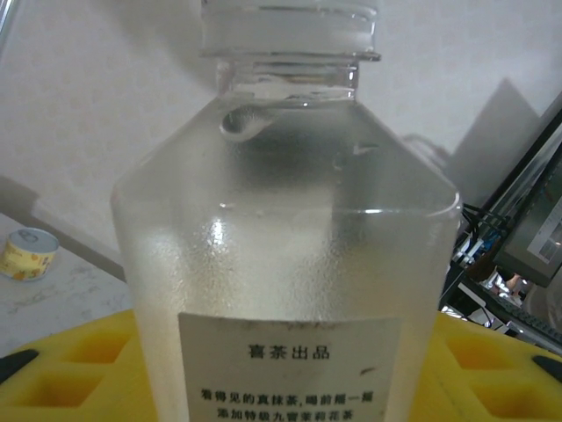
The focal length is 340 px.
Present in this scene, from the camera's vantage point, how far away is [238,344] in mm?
50

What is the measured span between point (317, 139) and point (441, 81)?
0.707 metres

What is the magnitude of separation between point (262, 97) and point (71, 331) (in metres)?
0.060

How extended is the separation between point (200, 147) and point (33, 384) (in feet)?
0.153

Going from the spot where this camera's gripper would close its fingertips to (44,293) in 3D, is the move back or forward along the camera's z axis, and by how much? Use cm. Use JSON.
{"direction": "forward", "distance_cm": 48.9}

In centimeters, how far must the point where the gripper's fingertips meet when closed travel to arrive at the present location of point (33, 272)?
65.1

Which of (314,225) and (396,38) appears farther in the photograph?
(396,38)

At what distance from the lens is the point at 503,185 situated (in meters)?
0.703

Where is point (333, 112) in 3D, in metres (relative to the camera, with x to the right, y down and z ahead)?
(0.010, -0.018, 0.063)

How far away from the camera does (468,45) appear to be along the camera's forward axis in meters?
0.634

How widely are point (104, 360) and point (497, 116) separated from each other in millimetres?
789

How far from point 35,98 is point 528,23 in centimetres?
96.4

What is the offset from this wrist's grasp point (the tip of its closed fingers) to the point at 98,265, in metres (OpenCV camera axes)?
(-0.396, 0.093, 0.651)

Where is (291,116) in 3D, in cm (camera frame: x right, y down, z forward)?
(0.2, -1.7, 6.2)

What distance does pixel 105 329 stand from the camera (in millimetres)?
71

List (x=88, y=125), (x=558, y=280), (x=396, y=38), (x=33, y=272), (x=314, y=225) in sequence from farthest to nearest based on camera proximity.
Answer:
(x=88, y=125)
(x=396, y=38)
(x=33, y=272)
(x=558, y=280)
(x=314, y=225)

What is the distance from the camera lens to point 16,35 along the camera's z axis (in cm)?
66.8

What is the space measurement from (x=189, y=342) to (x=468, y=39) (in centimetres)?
76.3

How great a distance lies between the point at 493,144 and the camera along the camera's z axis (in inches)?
26.91

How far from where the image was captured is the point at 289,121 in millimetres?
61

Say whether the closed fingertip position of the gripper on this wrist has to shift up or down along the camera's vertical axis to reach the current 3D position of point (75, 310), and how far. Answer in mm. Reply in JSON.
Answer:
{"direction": "down", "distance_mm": 145}

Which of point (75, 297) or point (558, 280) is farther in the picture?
point (75, 297)

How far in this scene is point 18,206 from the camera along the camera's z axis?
74.8 centimetres

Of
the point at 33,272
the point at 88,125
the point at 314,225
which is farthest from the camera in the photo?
the point at 88,125

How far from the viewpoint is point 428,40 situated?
634 millimetres

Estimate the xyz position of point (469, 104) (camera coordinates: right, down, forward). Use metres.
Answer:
(0.369, -0.205, 0.663)

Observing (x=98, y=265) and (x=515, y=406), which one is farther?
(x=98, y=265)
